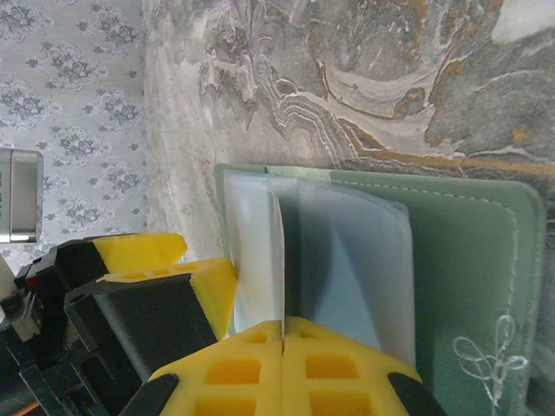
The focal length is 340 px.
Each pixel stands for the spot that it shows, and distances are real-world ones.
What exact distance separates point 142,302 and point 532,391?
0.124 m

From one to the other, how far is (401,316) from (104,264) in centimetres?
21.5

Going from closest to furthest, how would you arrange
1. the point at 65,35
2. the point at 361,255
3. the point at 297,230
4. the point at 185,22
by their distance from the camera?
the point at 361,255 → the point at 297,230 → the point at 185,22 → the point at 65,35

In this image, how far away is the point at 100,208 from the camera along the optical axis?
0.580m

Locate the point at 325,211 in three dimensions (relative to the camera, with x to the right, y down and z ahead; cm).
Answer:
(1.5, 0.1, 10.6)

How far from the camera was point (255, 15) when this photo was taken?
0.158 metres

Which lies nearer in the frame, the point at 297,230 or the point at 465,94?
the point at 465,94

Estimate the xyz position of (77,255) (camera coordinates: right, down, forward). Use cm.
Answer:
(-13.4, 3.1, 22.4)

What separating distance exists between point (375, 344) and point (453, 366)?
0.066 feet

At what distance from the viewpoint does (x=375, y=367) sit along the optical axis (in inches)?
2.55

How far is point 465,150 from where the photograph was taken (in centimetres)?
7.3

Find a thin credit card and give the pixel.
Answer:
(282,251)

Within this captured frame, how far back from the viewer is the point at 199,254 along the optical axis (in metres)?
0.276

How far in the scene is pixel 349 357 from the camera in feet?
0.231

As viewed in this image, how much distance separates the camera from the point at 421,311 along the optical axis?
0.079 meters

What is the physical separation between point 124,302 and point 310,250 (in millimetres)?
76

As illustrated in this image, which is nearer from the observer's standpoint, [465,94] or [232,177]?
[465,94]

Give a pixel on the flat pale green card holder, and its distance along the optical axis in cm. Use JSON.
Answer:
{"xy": [468, 260], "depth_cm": 6.9}

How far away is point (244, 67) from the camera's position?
17.3cm

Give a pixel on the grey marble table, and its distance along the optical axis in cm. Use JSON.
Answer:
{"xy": [347, 69], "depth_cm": 10.4}
